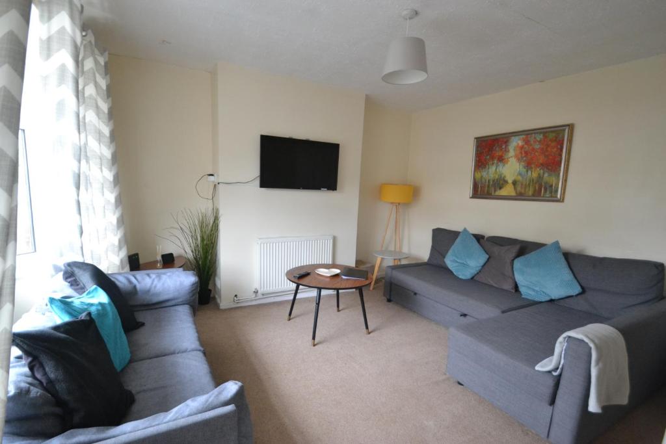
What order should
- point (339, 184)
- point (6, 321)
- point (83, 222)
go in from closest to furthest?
point (6, 321)
point (83, 222)
point (339, 184)

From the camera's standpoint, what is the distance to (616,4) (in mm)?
1804

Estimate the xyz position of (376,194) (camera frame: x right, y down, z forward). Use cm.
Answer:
(69, -44, 457)

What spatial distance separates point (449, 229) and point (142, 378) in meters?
3.68

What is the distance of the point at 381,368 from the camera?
91.6 inches

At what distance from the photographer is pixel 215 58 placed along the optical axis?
291cm

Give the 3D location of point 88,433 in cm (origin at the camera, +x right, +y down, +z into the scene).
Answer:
(-75, 65, 90)

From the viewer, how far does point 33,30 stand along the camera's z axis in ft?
5.78

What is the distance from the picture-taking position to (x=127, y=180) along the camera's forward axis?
3.10 m

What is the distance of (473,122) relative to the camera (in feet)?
12.5

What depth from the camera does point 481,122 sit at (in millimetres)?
3701

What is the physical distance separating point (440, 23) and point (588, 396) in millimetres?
2486

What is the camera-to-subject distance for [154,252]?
3307 millimetres

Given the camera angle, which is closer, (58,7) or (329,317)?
(58,7)

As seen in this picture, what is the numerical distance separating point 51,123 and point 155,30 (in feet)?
3.84

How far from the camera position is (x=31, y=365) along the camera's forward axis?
1.00m

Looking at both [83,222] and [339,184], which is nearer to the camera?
[83,222]

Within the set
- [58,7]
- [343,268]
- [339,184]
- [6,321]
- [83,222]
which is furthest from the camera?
[339,184]

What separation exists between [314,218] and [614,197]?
300cm

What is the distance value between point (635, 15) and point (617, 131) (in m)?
1.07

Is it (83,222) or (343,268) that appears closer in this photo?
(83,222)

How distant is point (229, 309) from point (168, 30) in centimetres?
274

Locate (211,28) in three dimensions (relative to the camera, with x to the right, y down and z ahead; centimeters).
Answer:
(-96, -154, 232)
